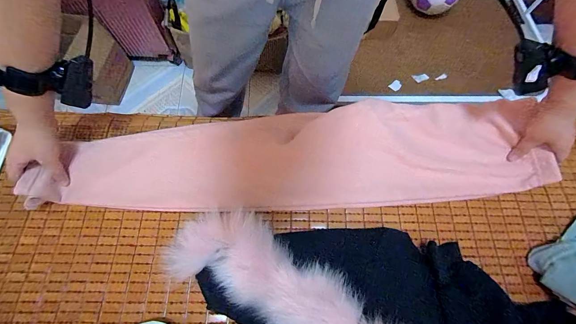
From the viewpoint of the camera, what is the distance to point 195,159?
484mm

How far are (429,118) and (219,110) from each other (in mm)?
514

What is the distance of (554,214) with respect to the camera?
481mm

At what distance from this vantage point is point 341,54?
1.769ft

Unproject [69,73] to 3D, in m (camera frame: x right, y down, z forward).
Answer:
(-0.302, -0.122, 0.357)

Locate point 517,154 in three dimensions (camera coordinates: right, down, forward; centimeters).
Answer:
(40.7, -1.3, 45.9)

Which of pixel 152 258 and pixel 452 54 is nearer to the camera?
pixel 152 258

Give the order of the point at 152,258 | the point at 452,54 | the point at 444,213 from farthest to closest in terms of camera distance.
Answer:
1. the point at 452,54
2. the point at 444,213
3. the point at 152,258

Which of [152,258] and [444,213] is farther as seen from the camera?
[444,213]

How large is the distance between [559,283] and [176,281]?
1.978ft

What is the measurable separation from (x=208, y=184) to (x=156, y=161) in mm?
115

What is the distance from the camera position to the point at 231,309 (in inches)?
14.98

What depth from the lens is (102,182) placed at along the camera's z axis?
18.03 inches

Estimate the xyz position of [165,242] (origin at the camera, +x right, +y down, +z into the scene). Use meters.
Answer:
(-0.204, 0.134, 0.430)

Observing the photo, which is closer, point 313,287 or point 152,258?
point 313,287

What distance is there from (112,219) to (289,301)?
1.081 feet

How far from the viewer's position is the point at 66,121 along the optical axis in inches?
19.70

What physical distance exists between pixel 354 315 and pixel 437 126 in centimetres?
38.0

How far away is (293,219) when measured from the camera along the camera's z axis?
1.488 ft

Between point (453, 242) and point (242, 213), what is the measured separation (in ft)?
1.175

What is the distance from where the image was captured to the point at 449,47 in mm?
1048

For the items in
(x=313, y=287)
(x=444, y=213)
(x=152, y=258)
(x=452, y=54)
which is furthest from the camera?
(x=452, y=54)

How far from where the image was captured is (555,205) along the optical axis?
1.604 feet
